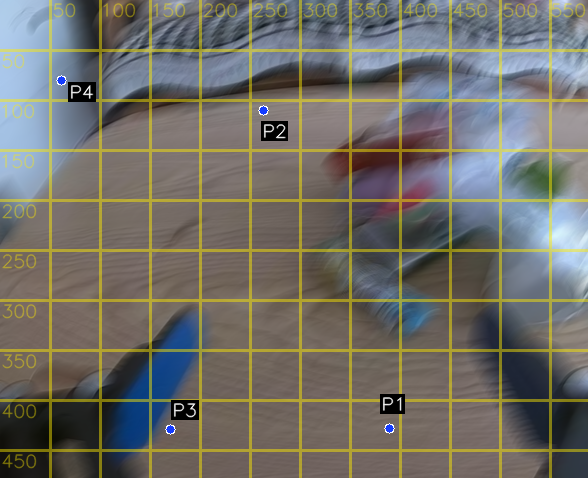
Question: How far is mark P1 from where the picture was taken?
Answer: 17.5 centimeters

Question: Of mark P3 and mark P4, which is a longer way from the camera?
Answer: mark P4

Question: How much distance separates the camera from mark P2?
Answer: 45.8 centimeters

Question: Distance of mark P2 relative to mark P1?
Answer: 42.1 centimeters

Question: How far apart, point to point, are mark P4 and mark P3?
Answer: 154.4 centimeters

